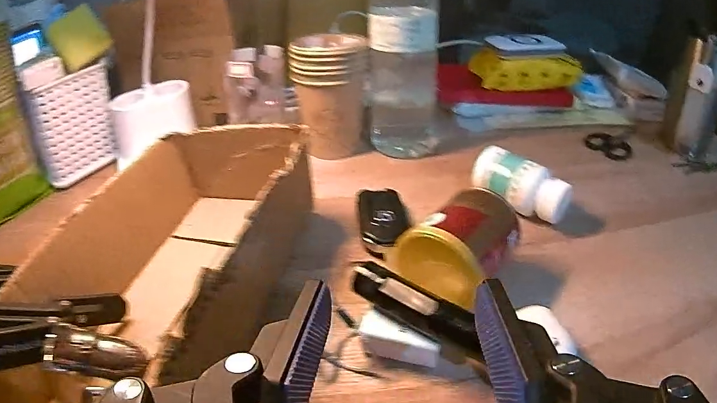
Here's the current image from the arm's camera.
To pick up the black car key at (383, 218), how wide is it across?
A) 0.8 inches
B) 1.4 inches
B)
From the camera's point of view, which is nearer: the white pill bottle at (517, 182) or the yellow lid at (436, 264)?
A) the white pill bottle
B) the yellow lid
B)
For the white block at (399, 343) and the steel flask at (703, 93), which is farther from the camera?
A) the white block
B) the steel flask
B)
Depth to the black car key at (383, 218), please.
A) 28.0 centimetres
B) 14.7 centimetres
A)
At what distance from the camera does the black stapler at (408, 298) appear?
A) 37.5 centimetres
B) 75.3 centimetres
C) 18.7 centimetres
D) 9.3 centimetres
C)
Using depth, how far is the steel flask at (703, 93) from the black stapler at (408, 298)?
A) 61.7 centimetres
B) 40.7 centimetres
B)
